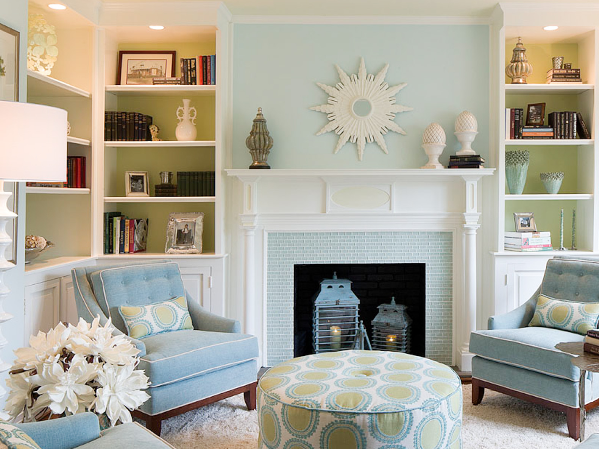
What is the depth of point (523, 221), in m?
4.625
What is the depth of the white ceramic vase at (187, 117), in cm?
445.7
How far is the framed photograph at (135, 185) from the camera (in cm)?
449.2
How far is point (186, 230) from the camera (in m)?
4.488
